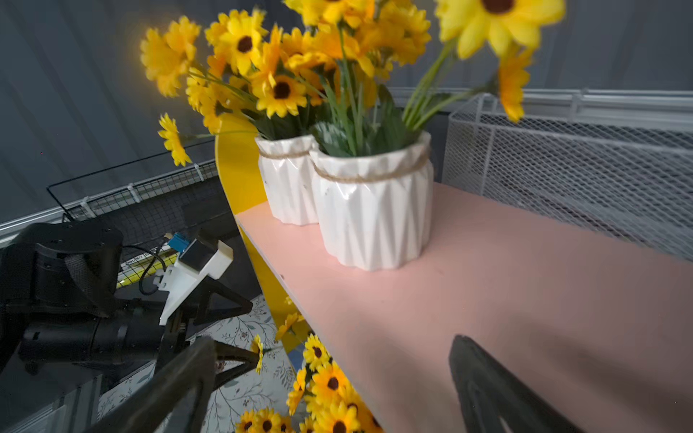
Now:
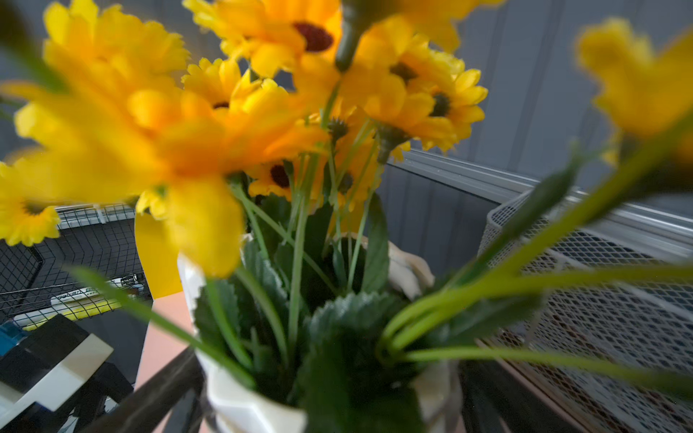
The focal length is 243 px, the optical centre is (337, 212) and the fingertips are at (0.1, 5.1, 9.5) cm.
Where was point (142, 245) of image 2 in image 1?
[224, 175]
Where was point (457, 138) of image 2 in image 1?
[418, 53]
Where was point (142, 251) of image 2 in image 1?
[222, 182]
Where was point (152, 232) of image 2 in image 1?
[237, 163]
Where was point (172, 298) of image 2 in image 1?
[256, 210]
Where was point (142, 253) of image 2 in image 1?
[222, 184]
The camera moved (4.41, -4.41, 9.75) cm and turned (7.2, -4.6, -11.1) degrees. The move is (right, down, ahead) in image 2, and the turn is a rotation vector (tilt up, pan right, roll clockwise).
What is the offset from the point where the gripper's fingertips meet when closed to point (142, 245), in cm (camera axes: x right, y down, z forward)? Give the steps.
Match in image 1: (224, 175)
Lens distortion: small
With the camera's turn undone = (224, 175) rotated by (-7.2, 4.6, 11.1) degrees = (254, 188)
Shift in x = 254 - 142 = 112 px
Pixels from centre = 254 - 337 = -83 px
Depth = (focal length × move right - pixels from centre × move ahead) / shift = (243 × 4.41 - (-83) × 9.75) / 112 = (1071.63 - (-809.25)) / 112 = 1880.88 / 112 = 16.8 cm
Right of the camera ≈ -13.5 cm
Down from the camera ≈ 2.1 cm
Offset = (right, down, depth) - fingertips = (-13.5, 2.1, 16.8) - (0.1, 5.1, 9.5) = (-13.6, -3.0, 7.3) cm
Between the fingers? no
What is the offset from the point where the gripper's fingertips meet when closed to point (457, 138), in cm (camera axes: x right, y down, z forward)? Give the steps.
Match in image 1: (418, 53)
Lens distortion: small, but non-square pixels can throw off triangulation
Depth ≈ 8.0 cm
Right of the camera = (x - centre x) × depth / focal length = (457 - 337) × 8.0 / 243 = 4.0 cm
Down from the camera = (y - centre y) × depth / focal length = (138 - 212) × 8.0 / 243 = -2.4 cm
Offset = (right, down, depth) - fingertips = (4.0, -2.4, 8.0) - (0.1, 5.1, 9.5) = (3.9, -7.5, -1.5) cm
Between the fingers? no
